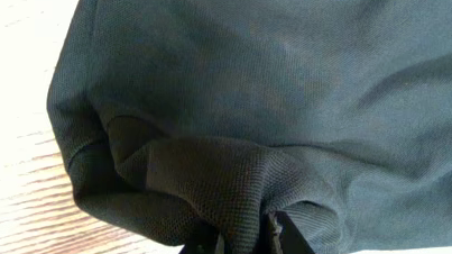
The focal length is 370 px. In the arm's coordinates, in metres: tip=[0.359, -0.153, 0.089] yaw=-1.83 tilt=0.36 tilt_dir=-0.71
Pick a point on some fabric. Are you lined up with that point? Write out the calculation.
Fabric: at (333, 62)
Spot straight below the gripper: (248, 225)
Gap right in the picture ≈ 0.058 m
Gap up in the picture ≈ 0.039 m
Picture right, in the arm's axes = (cos(yaw), sin(yaw)) = (cos(-1.83), sin(-1.83)) = (-0.256, -0.967)
Picture up, in the arm's axes = (-sin(yaw), cos(yaw)) = (0.967, -0.256)
Move = gap right × picture right + gap up × picture up = 0.058 × (-0.256, -0.967) + 0.039 × (0.967, -0.256) = (0.023, -0.066) m
Goal = tip + move = (0.359, -0.153) + (0.023, -0.066) = (0.382, -0.219) m
Length of the move = √(0.023² + (-0.066)²) = 0.070 m
Lined up (within 0.02 m)? 0.070 ≥ 0.02, so no
